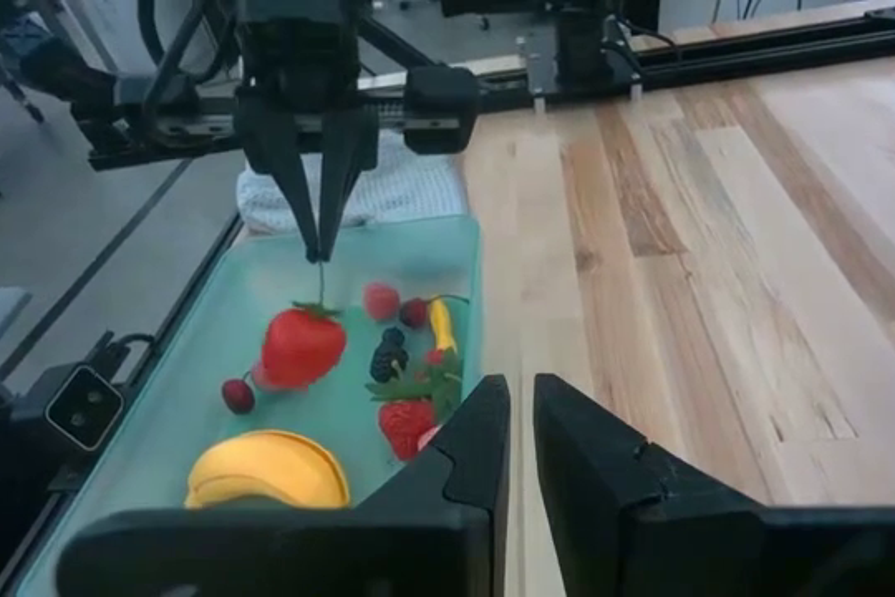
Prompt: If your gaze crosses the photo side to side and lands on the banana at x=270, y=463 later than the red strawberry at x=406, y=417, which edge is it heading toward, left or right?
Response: Left

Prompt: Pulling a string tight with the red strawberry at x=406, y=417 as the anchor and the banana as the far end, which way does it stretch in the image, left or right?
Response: Left

